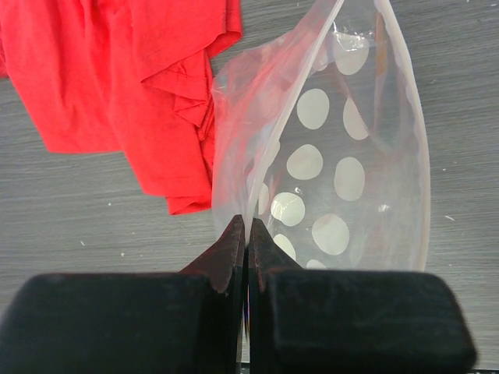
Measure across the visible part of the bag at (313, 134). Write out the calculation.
Actual size ≈ 20.8 cm
Opposite edges: (217, 134), (425, 134)
Size in the image = 425 - 217 = 208 px
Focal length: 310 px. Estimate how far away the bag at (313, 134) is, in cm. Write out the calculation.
Distance from the camera = focal length · actual size / size in the image = 310 · 20.8 / 208 = 31.0 cm
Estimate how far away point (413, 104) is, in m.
0.29
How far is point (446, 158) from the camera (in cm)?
29.9
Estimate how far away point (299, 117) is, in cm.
31.4
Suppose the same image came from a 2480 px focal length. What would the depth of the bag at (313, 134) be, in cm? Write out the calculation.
Distance from the camera = focal length · actual size / size in the image = 2480 · 20.8 / 208 = 248.0 cm
